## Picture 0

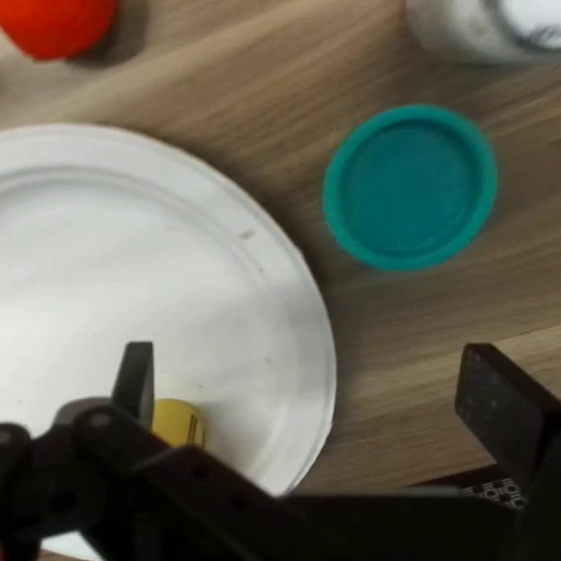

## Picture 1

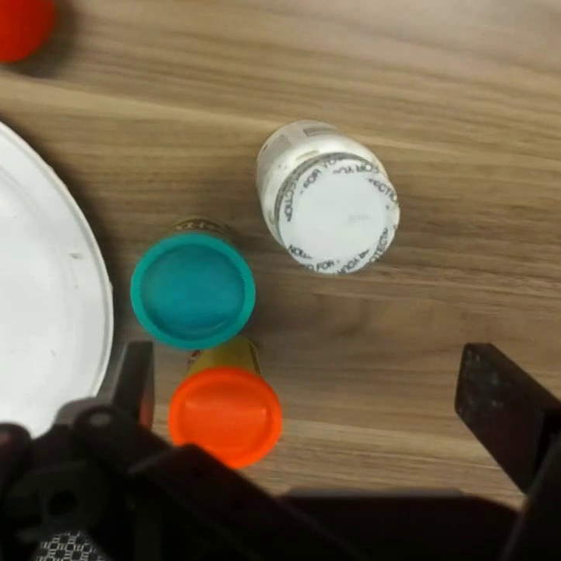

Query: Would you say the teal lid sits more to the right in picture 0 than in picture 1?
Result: yes
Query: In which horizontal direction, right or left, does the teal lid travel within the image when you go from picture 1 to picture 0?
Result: right
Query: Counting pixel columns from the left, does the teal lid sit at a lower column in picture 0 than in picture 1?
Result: no
